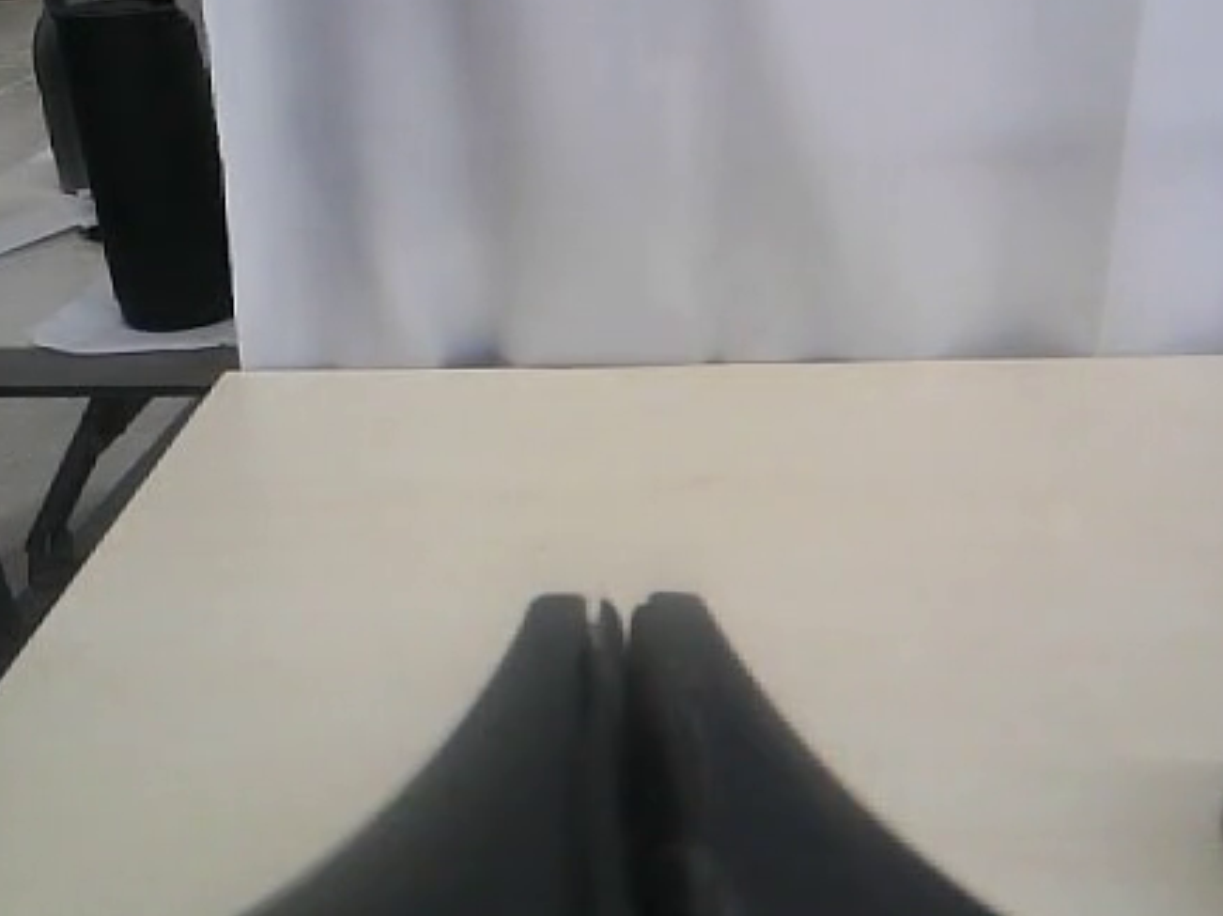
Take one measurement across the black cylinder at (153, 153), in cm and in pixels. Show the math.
Actual size ≈ 18.0 cm
Endpoints: (121, 1), (189, 324)
Size in the image = √((189 − 121)² + (324 − 1)²) = 330 px
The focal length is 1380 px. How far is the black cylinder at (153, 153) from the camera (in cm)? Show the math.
Distance = focal length × actual size / size in the image = 1380 × 18.0 / 330 = 75.3 cm
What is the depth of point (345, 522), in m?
0.578
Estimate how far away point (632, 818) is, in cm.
10.3
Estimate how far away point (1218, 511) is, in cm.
55.9
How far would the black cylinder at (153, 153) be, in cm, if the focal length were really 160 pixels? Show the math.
Distance = focal length × actual size / size in the image = 160 × 18.0 / 330 = 8.7 cm
